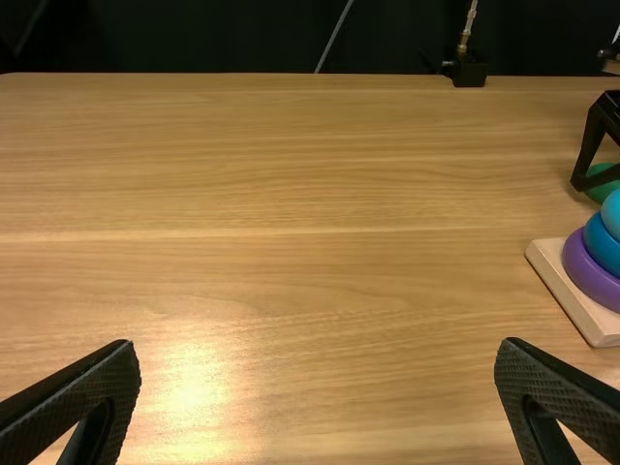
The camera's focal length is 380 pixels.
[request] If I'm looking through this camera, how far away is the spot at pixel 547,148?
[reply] roughly 42.9 cm
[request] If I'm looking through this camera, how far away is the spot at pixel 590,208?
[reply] roughly 34.8 cm
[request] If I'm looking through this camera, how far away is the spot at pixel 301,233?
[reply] roughly 31.1 cm
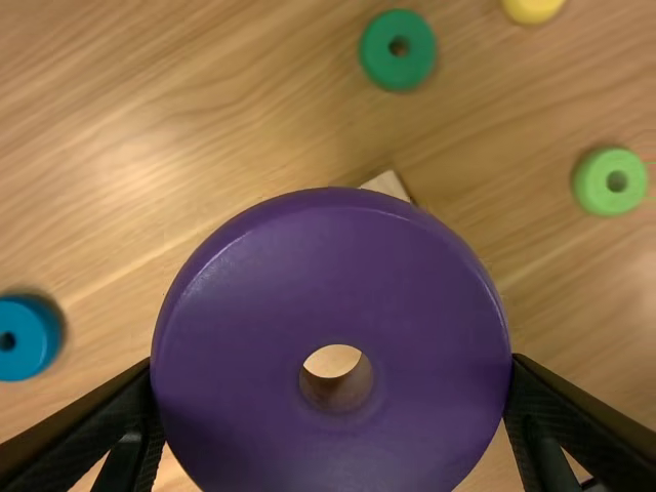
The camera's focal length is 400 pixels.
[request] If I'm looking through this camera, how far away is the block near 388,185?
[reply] roughly 29.9 cm
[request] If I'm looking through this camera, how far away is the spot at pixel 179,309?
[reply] roughly 7.6 cm
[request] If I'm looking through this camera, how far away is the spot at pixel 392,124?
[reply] roughly 31.6 cm
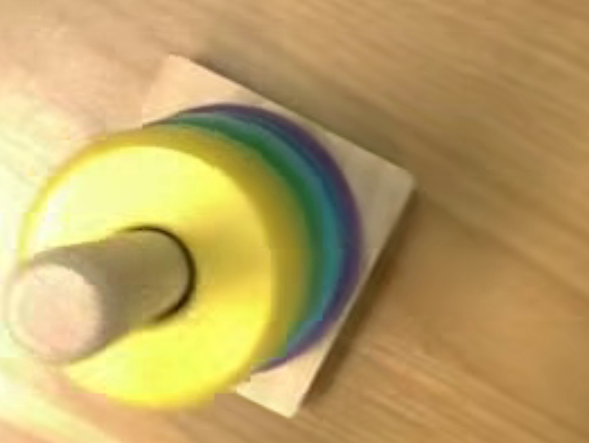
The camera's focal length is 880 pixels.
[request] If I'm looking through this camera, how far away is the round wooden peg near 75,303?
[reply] roughly 10.0 cm
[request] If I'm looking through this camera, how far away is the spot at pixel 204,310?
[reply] roughly 16.2 cm
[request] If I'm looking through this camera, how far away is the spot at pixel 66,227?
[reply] roughly 17.0 cm
